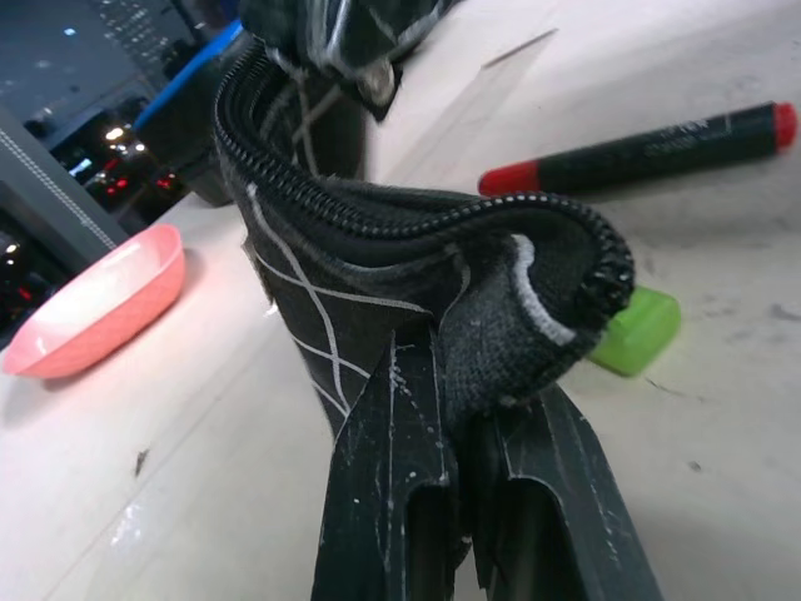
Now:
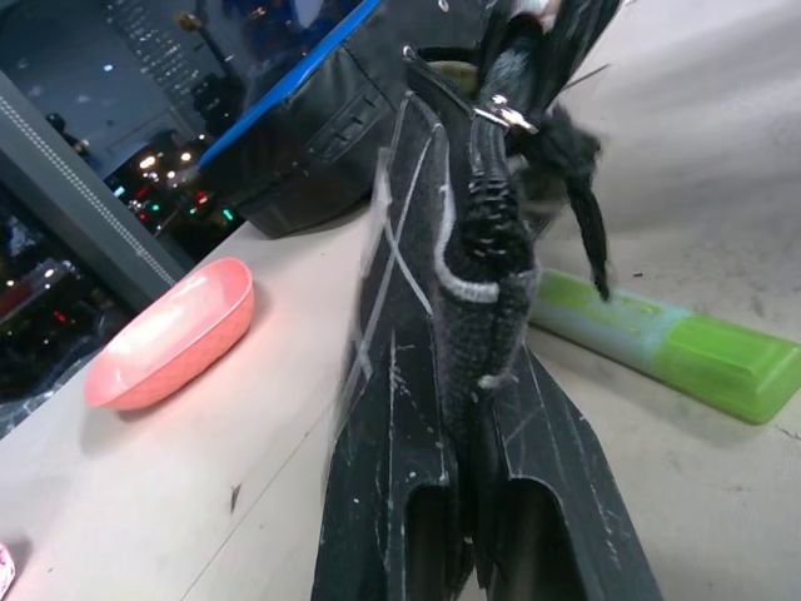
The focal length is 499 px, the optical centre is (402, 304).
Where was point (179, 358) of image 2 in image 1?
[103, 324]
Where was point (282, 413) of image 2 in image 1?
[197, 378]
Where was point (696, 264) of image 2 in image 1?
hidden
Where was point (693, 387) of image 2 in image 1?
hidden
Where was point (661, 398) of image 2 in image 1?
hidden
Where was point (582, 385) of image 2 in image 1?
hidden
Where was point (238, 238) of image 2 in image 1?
[184, 206]
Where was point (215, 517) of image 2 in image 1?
[118, 481]
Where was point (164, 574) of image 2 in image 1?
[59, 539]
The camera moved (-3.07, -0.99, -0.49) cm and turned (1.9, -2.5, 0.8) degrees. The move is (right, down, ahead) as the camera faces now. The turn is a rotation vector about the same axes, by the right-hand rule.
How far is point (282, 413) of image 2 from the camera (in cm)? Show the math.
Match in image 1: (197, 378)
Lens distortion: small
Corrected for the turn = (197, 378) rotated by (-1.9, 2.5, -0.8) degrees = (222, 396)
Disparity in x = 222 - 282 = -60 px
Pixels from centre = 222 - 402 = -180 px
Depth = (focal length * move right - pixels from centre * move ahead) / disparity = (499 * (-3.07) - (-180) * (-0.49)) / (-60) = (-1531.93 - 88.2) / (-60) = -1620.13 / (-60) = 27.0 cm
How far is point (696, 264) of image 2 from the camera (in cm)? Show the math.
Match in image 1: hidden, so can't triangulate
Depth by eye: about 19.4 cm
